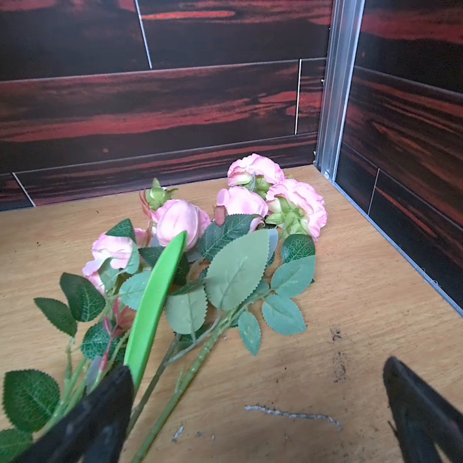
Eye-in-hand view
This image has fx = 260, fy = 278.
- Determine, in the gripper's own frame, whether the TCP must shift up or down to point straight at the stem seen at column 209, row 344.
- Down.
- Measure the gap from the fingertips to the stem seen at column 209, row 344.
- Approximately 0.122 metres.
